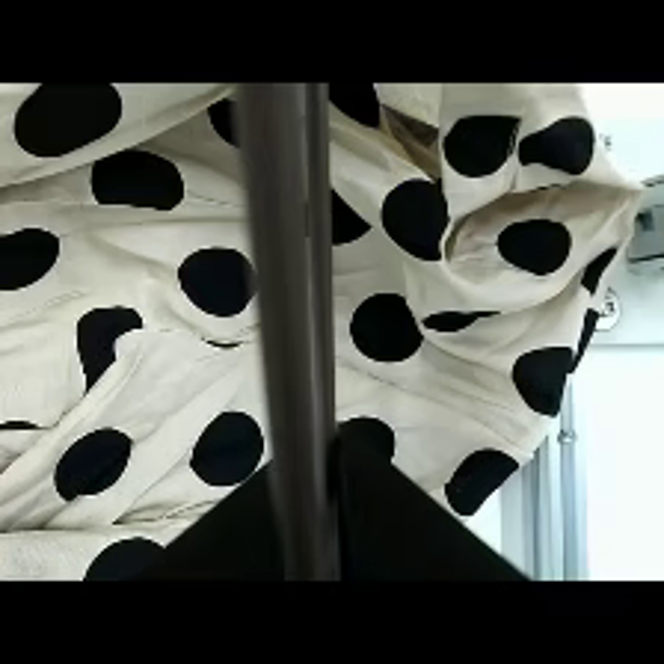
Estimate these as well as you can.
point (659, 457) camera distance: 33.6 cm
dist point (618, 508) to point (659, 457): 3.3 cm
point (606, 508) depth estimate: 32.6 cm
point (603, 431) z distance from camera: 32.6 cm
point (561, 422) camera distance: 32.0 cm
